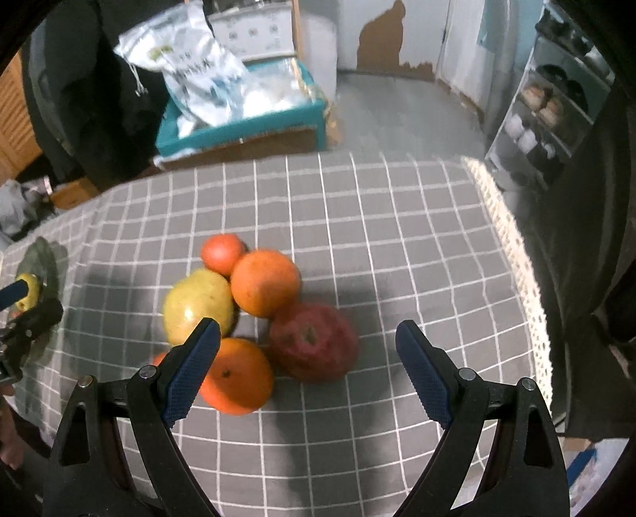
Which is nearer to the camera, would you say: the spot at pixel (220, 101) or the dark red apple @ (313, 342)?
The dark red apple @ (313, 342)

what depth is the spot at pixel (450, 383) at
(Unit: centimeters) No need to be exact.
6 cm

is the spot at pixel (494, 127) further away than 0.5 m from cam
Yes

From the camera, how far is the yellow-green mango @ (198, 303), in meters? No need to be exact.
0.18 m

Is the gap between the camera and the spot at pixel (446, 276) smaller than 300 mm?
Yes

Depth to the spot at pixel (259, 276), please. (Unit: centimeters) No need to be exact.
20 cm

